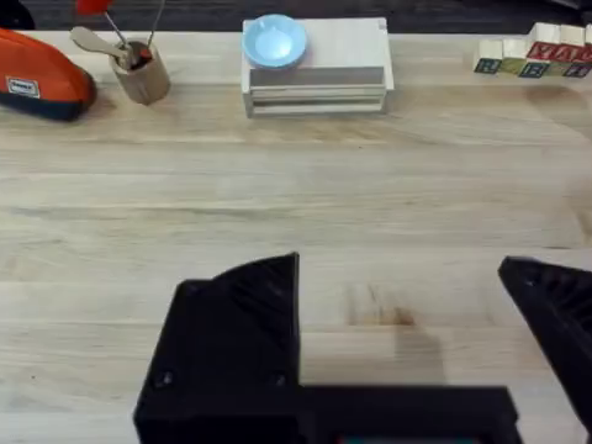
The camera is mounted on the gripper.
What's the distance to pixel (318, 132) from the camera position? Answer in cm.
58.5

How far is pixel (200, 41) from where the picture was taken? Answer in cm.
64.1

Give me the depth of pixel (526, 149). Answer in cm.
57.2

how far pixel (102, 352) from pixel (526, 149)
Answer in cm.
56.1

